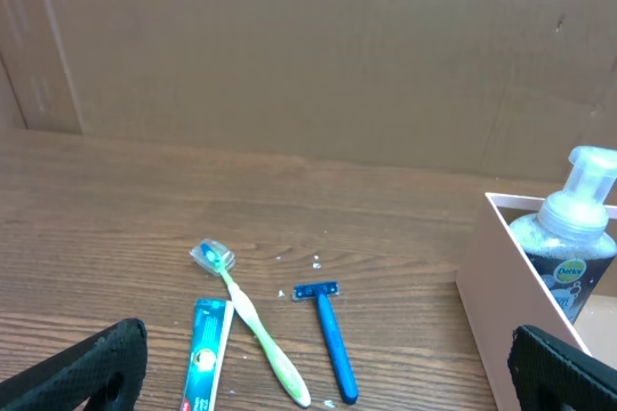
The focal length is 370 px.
Moving a pointer leftward across the image, is the bottle at (567, 244) reached after the teal printed toothpaste tube?
no
Is the teal printed toothpaste tube's pixel column index in the image lower than the bottle at (567, 244)'s?
yes
With y measured downward from the top of the image, whose center has the lower y number, the bottle at (567, 244) or the teal printed toothpaste tube?
the bottle
